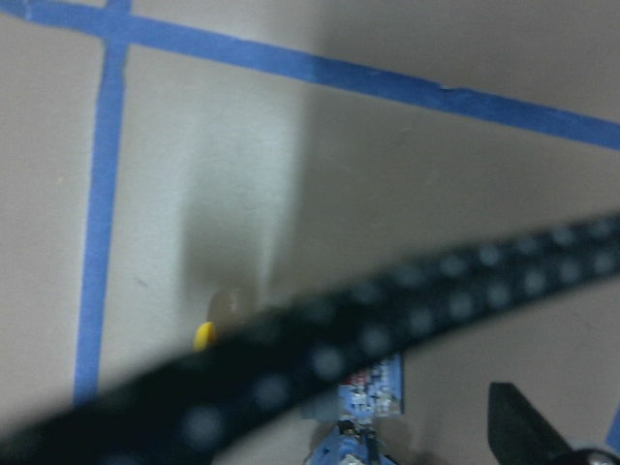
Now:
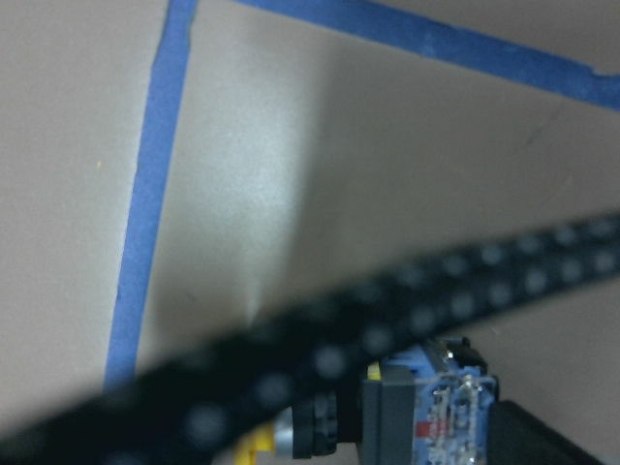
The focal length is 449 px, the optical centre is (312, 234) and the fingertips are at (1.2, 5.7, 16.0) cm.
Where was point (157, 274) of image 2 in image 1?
[113, 265]
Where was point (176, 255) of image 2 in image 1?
[128, 249]
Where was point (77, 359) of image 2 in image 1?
[52, 341]
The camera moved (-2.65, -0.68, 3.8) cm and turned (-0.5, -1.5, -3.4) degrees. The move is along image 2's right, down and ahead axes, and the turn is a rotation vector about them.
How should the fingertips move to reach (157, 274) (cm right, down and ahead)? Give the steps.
Match in image 1: (113, 265)
Lens distortion: small
With the camera's turn undone = (113, 265) rotated by (0.5, 1.5, 3.4) degrees = (126, 249)
Disparity in x = 126 - 157 = -31 px
Pixels from centre = 126 - 312 = -186 px
Depth = (focal length * move right - pixels from centre * move ahead) / disparity = (449 * (-2.65) - (-186) * 3.8) / (-31) = (-1189.85 - (-706.8)) / (-31) = -483.05 / (-31) = 15.6 cm
Right of the camera = (x - centre x) * depth / focal length = (157 - 312) * 15.6 / 449 = -5.4 cm
Down from the camera = (y - centre y) * depth / focal length = (274 - 234) * 15.6 / 449 = 1.4 cm
From the fingertips = (right, down, depth) - fingertips = (-5.4, 1.4, 15.6) - (1.2, 5.7, 16.0) = (-6.6, -4.3, -0.4) cm
Between the fingers? no
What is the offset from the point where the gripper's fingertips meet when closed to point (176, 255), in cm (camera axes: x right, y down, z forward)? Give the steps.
Match in image 1: (128, 249)
Lens distortion: small
With the camera's turn undone = (128, 249) rotated by (0.5, 1.5, 3.4) degrees = (141, 234)
Disparity in x = 141 - 176 = -35 px
Pixels from centre = 141 - 312 = -171 px
Depth = (focal length * move right - pixels from centre * move ahead) / disparity = (449 * (-2.65) - (-171) * 3.8) / (-35) = (-1189.85 - (-649.8)) / (-35) = -540.05 / (-35) = 15.4 cm
Right of the camera = (x - centre x) * depth / focal length = (176 - 312) * 15.4 / 449 = -4.7 cm
Down from the camera = (y - centre y) * depth / focal length = (255 - 234) * 15.4 / 449 = 0.7 cm
From the fingertips = (right, down, depth) - fingertips = (-4.7, 0.7, 15.4) - (1.2, 5.7, 16.0) = (-5.9, -5.0, -0.6) cm
Between the fingers? no
